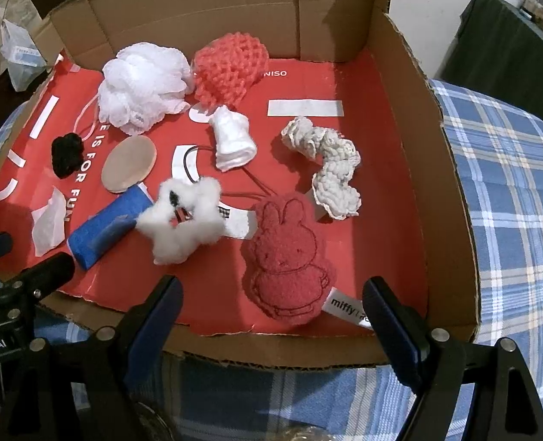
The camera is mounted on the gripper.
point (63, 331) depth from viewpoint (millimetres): 143
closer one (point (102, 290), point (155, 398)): point (155, 398)
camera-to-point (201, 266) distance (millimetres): 160
